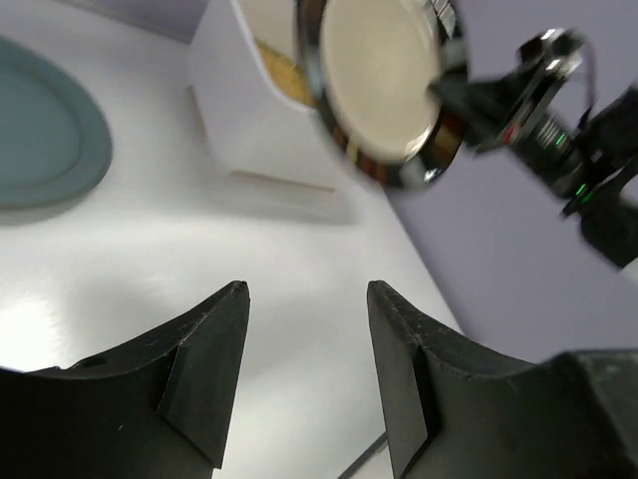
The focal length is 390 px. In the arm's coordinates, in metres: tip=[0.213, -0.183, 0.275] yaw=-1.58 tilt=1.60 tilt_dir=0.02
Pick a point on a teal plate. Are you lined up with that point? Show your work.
Teal plate: pixel (56, 145)
Spot straight below the gripper: (92, 438)
Error right in the picture ≈ -0.134 m
Error up in the picture ≈ 0.253 m
Picture right, in the arm's axes = (cos(yaw), sin(yaw)) = (cos(-1.58), sin(-1.58)) = (-0.009, -1.000)
Picture up, in the arm's axes = (-sin(yaw), cos(yaw)) = (1.000, -0.009)
Move = error right × picture right + error up × picture up = -0.134 × (-0.009, -1.000) + 0.253 × (1.000, -0.009) = (0.254, 0.132) m
New position = tip + move = (0.213, -0.183) + (0.254, 0.132) = (0.467, -0.051) m
Distance to move = √(0.254² + 0.132²) = 0.286 m
Lined up (within 0.02 m)? 0.286 ≥ 0.02, so no
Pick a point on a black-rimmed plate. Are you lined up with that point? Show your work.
Black-rimmed plate: pixel (411, 172)
Spot straight below the gripper: (92, 438)
Error right in the picture ≈ 0.127 m
Error up in the picture ≈ 0.192 m
Picture right, in the arm's axes = (cos(yaw), sin(yaw)) = (cos(-1.58), sin(-1.58)) = (-0.009, -1.000)
Picture up, in the arm's axes = (-sin(yaw), cos(yaw)) = (1.000, -0.009)
Move = error right × picture right + error up × picture up = 0.127 × (-0.009, -1.000) + 0.192 × (1.000, -0.009) = (0.191, -0.129) m
New position = tip + move = (0.213, -0.183) + (0.191, -0.129) = (0.404, -0.312) m
Distance to move = √(0.191² + (-0.129)²) = 0.230 m
Lined up (within 0.02 m)? 0.230 ≥ 0.02, so no
